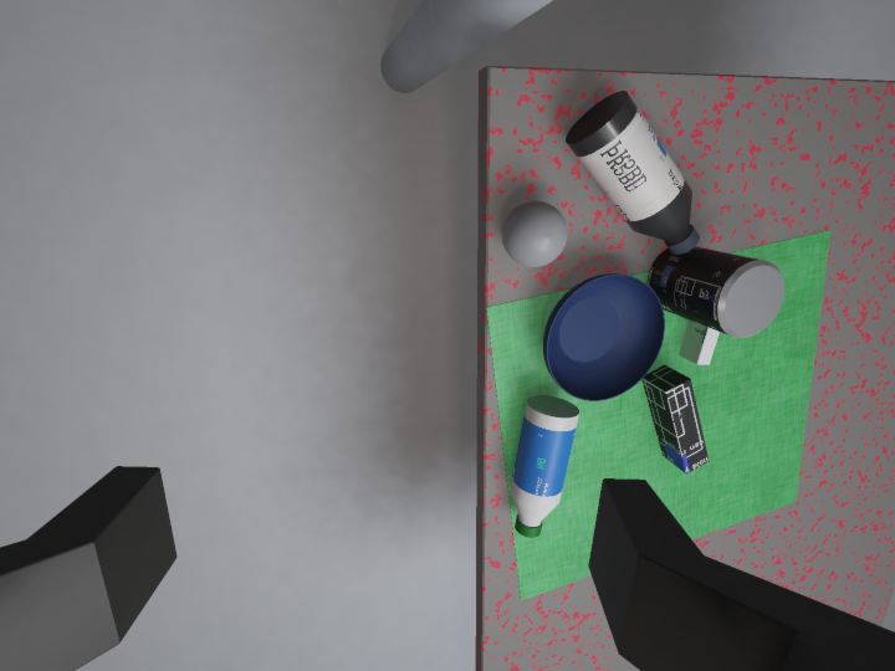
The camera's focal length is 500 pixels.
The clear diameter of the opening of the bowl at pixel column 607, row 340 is 5.3 inches.
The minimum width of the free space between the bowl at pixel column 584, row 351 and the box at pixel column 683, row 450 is 1.3 inches.
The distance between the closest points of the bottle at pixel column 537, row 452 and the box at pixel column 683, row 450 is 3.9 inches.
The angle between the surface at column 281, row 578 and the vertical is 90 degrees.
